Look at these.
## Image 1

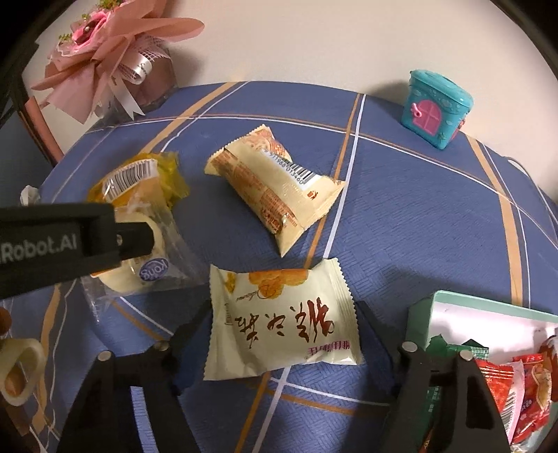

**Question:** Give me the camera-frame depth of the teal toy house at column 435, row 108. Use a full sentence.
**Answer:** The camera is separated from the teal toy house at column 435, row 108 by 16.1cm.

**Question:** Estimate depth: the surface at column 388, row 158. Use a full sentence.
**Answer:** The camera depth at the surface at column 388, row 158 is 17.8cm.

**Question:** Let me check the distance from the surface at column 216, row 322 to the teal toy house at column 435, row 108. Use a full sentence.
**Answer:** The segment joining the surface at column 216, row 322 and the teal toy house at column 435, row 108 has a length of 29.6cm.

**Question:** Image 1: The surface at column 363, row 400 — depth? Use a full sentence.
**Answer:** From the lens, the surface at column 363, row 400 is about 9.2cm away.

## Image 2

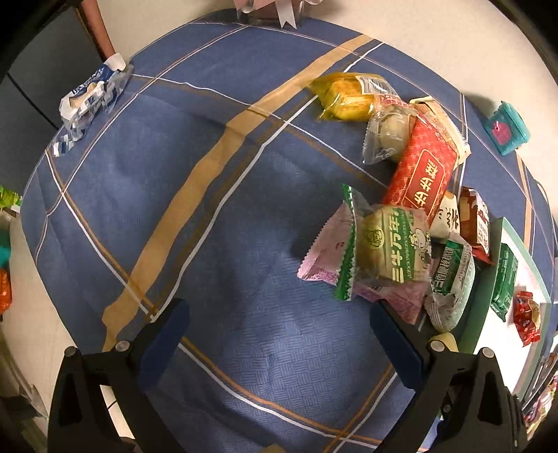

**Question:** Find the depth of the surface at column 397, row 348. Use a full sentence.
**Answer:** The camera sees the surface at column 397, row 348 at a depth of 7.4cm.

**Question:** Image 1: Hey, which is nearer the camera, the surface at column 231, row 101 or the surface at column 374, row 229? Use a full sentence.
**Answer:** Comparing the surface at column 231, row 101 and the surface at column 374, row 229, the smaller distance from the camera belongs to the surface at column 374, row 229.

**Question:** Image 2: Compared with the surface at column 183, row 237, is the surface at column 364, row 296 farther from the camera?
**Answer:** nope

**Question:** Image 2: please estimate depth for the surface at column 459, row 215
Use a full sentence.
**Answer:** The camera depth at the surface at column 459, row 215 is 16.5cm.

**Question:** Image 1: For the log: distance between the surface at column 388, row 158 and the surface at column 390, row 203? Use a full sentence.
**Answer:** Measured in 3D, the distance from the surface at column 388, row 158 to the surface at column 390, row 203 is 6.0cm.

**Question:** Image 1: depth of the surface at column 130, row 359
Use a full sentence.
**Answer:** The range from the camera to the surface at column 130, row 359 is 6.1cm.

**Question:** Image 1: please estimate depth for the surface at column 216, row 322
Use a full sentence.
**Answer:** The distance from the camera to the surface at column 216, row 322 is 10.4cm.

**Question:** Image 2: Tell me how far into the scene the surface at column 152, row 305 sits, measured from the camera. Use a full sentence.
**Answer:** The depth of the surface at column 152, row 305 is 14.8cm.

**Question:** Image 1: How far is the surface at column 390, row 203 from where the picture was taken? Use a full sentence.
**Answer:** The surface at column 390, row 203 has a depth from the camera of 15.3cm.

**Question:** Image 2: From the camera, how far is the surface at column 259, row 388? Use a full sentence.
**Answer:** As far as I can tell, the surface at column 259, row 388 is 13.5cm from the camera.

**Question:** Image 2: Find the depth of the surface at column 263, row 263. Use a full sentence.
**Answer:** Seen from the camera, the surface at column 263, row 263 lies at a depth of 15.8cm.

